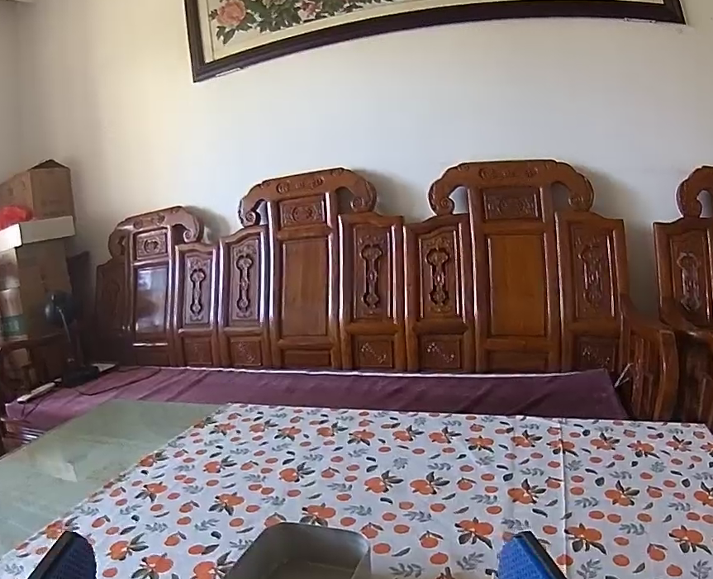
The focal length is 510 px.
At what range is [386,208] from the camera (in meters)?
1.74

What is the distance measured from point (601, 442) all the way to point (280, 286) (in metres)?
1.27

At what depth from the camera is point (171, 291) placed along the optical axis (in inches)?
78.09

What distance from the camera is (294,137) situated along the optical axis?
5.945 ft

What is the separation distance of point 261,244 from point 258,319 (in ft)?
0.90

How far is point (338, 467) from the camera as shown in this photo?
0.75m

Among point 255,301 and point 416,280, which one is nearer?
point 416,280

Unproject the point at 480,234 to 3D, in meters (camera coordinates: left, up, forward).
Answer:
(-0.388, 0.180, 1.569)

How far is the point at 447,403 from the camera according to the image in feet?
4.17

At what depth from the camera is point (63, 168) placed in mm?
2185

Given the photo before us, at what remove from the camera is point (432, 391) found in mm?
1375

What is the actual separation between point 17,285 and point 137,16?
1.34m

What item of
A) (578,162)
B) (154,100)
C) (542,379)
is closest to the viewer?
(542,379)

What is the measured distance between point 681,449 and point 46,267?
233.6 cm

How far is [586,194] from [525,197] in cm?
19.6

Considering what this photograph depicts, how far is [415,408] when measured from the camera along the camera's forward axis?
1.26 m

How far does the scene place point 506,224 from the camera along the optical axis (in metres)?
1.54

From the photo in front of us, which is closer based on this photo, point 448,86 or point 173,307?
point 448,86

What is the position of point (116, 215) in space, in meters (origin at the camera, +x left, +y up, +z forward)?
(1.081, 0.379, 2.150)

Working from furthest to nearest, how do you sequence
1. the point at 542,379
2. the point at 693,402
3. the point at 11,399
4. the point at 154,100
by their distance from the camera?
the point at 154,100 > the point at 11,399 > the point at 542,379 > the point at 693,402

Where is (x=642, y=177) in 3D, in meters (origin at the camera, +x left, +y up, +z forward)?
(-0.908, 0.398, 1.423)

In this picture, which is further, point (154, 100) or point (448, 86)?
point (154, 100)

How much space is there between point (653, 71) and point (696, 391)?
1.04m
